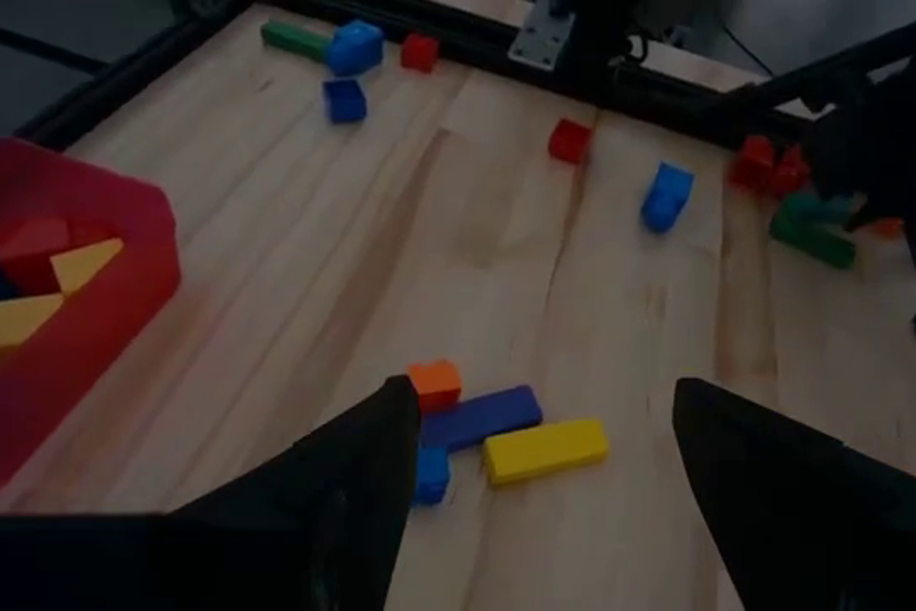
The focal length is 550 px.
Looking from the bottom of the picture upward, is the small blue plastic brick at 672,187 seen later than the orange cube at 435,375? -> yes
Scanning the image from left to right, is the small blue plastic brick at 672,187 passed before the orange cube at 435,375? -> no
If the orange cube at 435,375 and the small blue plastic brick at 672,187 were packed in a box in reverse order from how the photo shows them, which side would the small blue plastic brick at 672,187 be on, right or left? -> left
